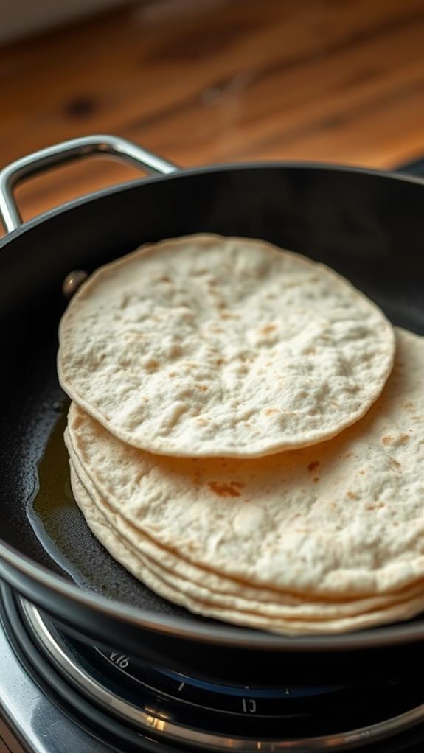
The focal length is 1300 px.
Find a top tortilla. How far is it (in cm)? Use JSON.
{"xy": [223, 348], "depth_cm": 66.5}
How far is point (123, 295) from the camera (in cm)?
69.1
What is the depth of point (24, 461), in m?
0.66
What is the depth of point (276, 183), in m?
0.76
